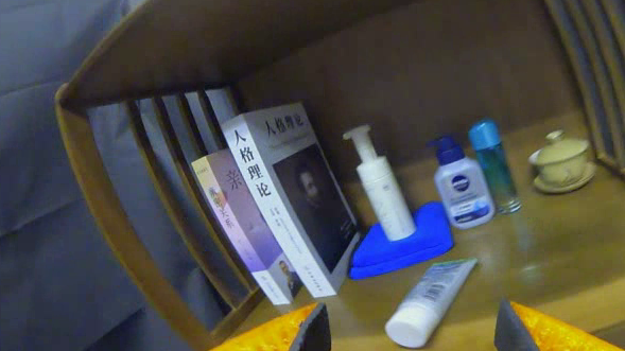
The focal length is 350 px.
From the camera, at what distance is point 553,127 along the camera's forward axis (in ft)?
1.38

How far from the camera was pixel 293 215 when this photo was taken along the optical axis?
404mm

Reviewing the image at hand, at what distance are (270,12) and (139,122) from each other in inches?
9.12

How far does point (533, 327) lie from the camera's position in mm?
98

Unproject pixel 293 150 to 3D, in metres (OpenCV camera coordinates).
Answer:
(-0.026, -0.038, 0.459)

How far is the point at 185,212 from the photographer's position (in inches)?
17.41

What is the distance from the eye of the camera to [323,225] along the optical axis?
452 mm

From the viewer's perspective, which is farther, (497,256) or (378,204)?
(378,204)

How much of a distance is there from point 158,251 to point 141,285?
1.944 feet

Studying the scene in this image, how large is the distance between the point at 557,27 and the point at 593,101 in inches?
5.22

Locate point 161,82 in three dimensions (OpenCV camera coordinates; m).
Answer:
(-0.214, -0.139, 0.429)

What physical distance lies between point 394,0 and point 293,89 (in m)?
0.24

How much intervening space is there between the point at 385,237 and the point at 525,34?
0.40m

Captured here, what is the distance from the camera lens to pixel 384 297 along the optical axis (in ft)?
1.19

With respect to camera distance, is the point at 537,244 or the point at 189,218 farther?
the point at 189,218

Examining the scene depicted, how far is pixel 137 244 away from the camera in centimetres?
35.7

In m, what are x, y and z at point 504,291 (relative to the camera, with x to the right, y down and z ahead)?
(0.170, 0.127, 0.270)

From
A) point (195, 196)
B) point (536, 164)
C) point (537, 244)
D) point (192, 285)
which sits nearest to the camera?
point (537, 244)

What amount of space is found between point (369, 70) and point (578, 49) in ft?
1.02

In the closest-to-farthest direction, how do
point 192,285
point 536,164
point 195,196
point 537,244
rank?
point 537,244
point 536,164
point 195,196
point 192,285

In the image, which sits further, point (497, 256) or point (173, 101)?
point (173, 101)

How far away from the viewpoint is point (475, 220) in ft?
1.35

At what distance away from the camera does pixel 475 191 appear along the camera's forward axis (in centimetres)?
40.4
